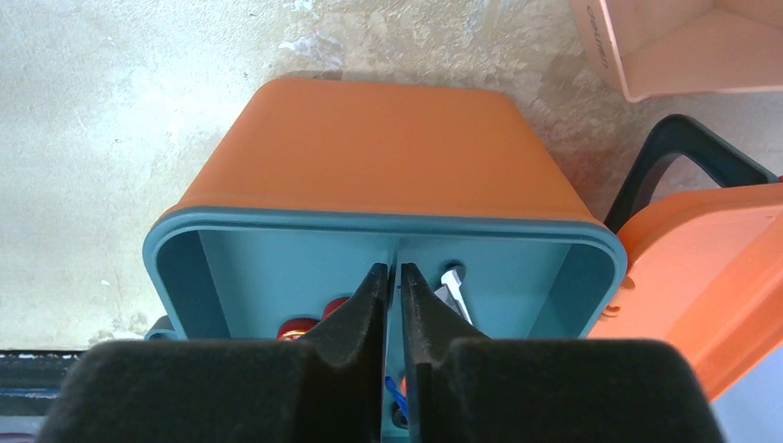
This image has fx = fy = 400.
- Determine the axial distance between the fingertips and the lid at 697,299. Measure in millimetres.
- 33 millimetres
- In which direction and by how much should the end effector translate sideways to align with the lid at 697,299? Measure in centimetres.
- right 18.0 centimetres
